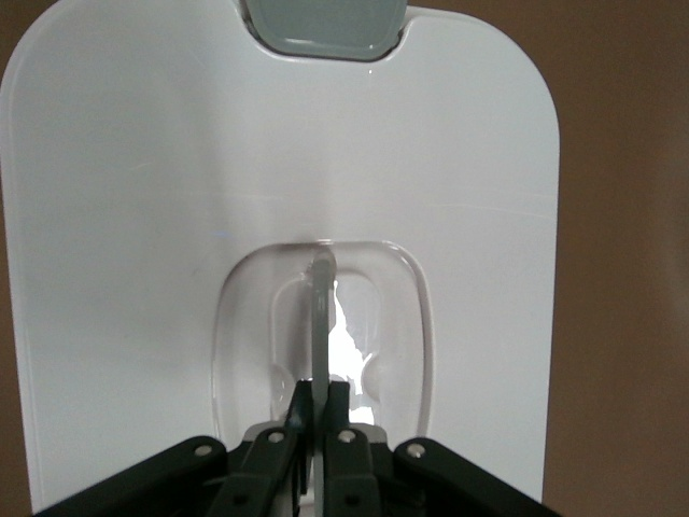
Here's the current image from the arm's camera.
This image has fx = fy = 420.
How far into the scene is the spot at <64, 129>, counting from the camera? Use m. roughly 0.163 m
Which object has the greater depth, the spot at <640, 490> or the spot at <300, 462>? the spot at <640, 490>
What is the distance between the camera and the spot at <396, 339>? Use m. roughly 0.214 m
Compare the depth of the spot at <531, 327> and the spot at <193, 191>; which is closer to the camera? the spot at <193, 191>
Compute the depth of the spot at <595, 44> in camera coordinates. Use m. roughly 0.421 m
